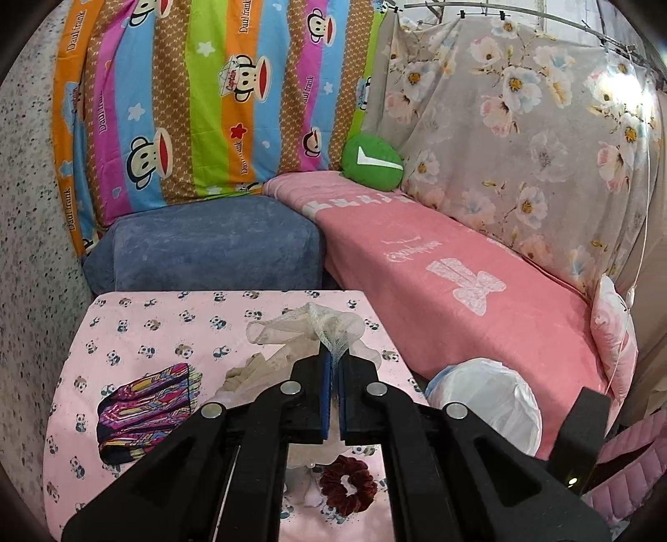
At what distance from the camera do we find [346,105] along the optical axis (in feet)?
3.660

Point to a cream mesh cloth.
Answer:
(329, 329)

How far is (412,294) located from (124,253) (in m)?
0.828

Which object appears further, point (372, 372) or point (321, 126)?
point (321, 126)

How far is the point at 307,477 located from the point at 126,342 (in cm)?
39.2

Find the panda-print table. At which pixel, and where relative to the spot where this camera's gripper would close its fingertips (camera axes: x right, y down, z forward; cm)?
[138, 329], offset (-38.1, 8.0, 25.3)

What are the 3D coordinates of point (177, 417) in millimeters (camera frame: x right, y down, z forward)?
(-225, 210, 273)

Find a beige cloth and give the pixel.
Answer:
(250,370)

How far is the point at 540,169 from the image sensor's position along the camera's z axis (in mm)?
750

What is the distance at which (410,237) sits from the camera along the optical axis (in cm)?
88.4

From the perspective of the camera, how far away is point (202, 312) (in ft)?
1.528

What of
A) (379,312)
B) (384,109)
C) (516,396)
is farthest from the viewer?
(384,109)

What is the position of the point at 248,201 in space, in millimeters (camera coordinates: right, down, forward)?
(-365, -295, 1025)

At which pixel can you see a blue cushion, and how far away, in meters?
(209, 246), 0.688 meters

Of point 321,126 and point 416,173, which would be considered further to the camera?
point 416,173

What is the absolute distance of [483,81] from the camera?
0.775 metres

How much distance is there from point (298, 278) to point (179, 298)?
0.498 metres

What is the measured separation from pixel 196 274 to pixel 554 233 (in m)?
1.337

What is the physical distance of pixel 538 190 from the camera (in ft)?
2.583

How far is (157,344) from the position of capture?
14.70 inches

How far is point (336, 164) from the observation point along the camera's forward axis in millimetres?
1334

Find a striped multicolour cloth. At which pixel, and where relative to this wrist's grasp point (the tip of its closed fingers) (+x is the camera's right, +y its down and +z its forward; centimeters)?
(142,407), offset (-28.7, 17.0, 13.1)
